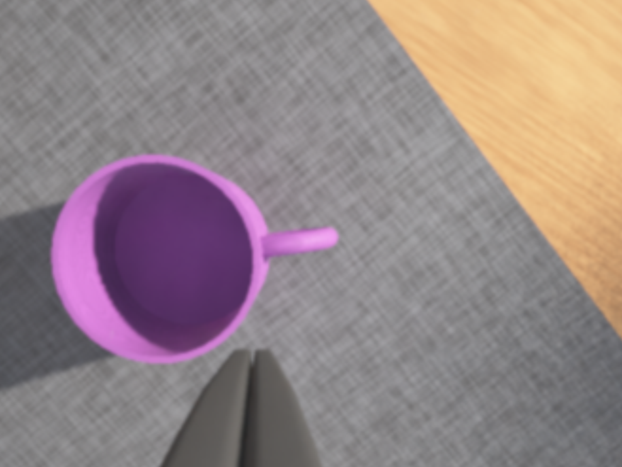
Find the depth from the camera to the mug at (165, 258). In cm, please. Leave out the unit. 34.0
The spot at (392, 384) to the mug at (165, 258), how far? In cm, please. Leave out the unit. 15.3
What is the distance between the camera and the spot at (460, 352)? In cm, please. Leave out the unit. 34.9
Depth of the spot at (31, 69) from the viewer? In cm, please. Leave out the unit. 34.0
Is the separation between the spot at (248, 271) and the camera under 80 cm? Yes.
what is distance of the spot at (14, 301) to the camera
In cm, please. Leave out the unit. 34.3
